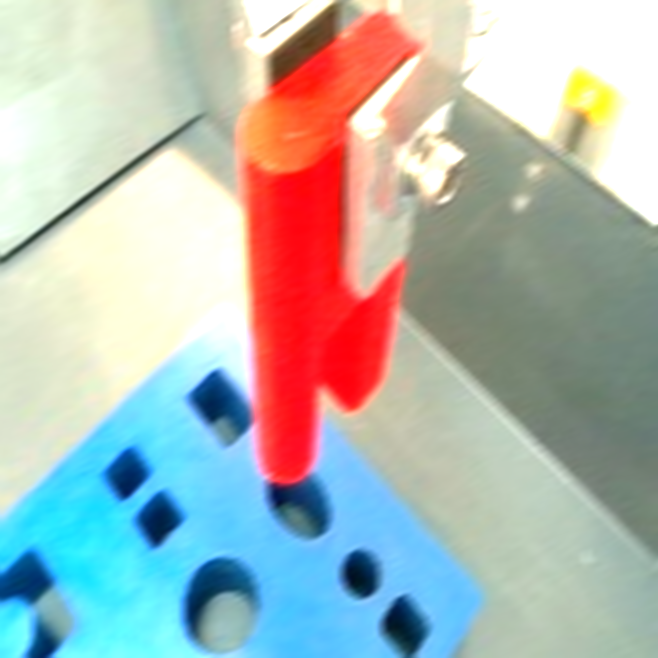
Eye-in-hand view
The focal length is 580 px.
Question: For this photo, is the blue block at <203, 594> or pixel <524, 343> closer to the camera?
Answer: The blue block at <203, 594>

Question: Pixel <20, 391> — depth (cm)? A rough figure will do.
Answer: 43 cm

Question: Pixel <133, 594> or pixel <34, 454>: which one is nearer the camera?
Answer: Pixel <133, 594>

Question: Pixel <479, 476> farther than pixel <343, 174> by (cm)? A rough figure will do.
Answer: 30 cm

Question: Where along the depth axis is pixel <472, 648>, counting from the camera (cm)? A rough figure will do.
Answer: 37 cm

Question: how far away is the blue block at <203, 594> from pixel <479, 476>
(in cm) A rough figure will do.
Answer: 21 cm

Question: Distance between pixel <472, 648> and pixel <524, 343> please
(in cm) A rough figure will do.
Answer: 17 cm

